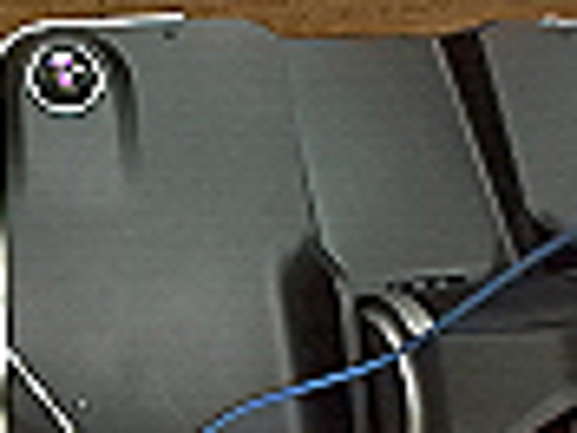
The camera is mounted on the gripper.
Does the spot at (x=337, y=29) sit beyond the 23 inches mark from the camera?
Yes.
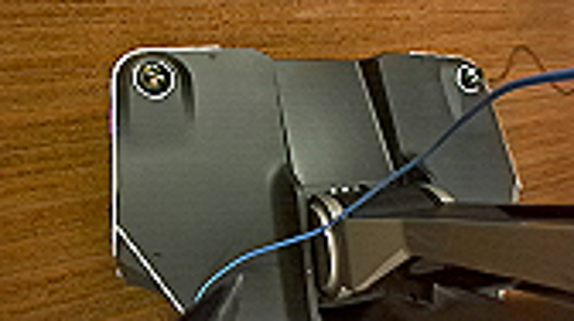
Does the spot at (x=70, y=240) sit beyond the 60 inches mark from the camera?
No.
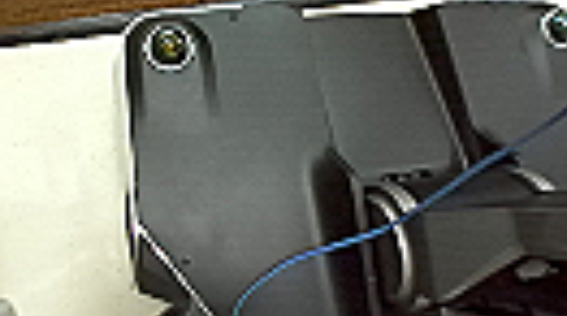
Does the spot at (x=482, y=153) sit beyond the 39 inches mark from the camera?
No.
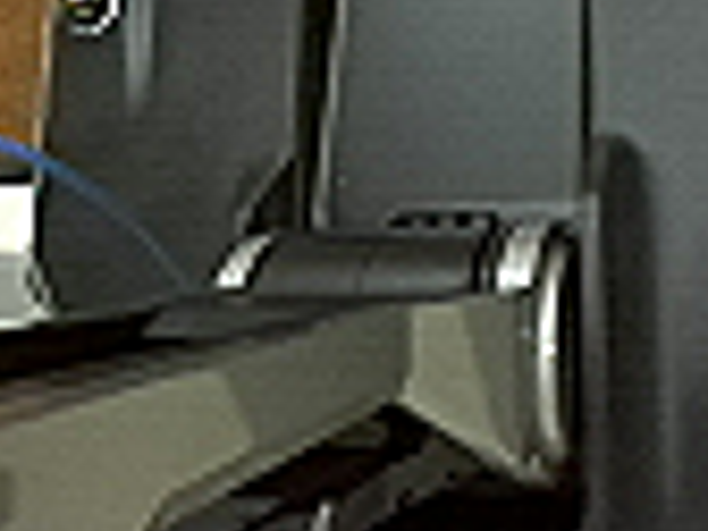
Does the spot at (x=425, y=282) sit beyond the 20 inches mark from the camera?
No.
